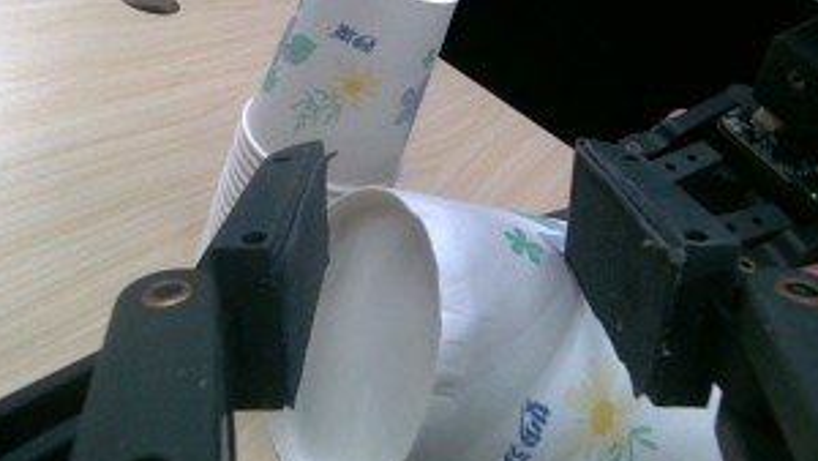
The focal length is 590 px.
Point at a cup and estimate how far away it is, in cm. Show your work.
Pixel: (339, 96)
Opposite edges: (284, 30), (425, 95)
Apparent span = √((425 − 284)² + (95 − 30)²) = 155 px
Real span ≈ 5.8 cm
Distance = focal length × real span / apparent span = 590 × 5.8 / 155 = 22.1 cm
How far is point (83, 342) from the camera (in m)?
0.246
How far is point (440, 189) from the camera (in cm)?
45.1
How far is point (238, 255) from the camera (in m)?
0.070
